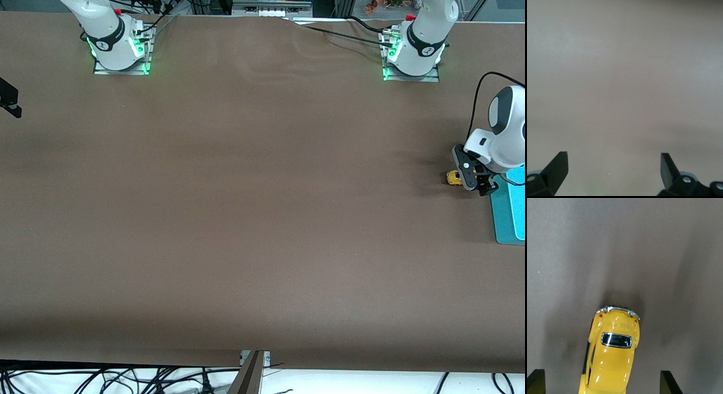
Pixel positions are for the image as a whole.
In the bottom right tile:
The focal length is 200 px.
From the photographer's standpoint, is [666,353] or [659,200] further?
[666,353]

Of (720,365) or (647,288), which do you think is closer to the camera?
(647,288)

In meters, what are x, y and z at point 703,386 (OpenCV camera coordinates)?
(0.091, 0.105, 0.226)

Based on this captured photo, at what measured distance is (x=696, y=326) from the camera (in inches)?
8.17

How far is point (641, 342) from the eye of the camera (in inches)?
8.00

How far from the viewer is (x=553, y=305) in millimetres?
181

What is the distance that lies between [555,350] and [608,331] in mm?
68

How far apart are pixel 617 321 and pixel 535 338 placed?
0.281 feet

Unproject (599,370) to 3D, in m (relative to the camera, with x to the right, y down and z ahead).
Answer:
(-0.022, 0.064, 0.166)

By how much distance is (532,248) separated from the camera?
0.550 ft

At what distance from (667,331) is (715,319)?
53 millimetres

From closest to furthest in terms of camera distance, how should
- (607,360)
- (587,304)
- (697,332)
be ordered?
1. (607,360)
2. (587,304)
3. (697,332)

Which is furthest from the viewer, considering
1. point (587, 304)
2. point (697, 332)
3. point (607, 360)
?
point (697, 332)

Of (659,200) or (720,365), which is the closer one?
(659,200)

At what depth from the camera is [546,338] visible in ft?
0.614

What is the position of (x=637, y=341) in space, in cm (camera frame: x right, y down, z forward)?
(1.1, 4.0, 17.2)

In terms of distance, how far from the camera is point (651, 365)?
8.29 inches

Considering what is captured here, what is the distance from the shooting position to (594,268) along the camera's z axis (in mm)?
179

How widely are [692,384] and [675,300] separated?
10.3 cm

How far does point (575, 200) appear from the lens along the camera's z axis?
165 mm

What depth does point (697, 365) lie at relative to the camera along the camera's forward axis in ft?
0.718

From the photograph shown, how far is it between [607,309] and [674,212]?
0.106 m

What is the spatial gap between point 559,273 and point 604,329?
0.066 meters
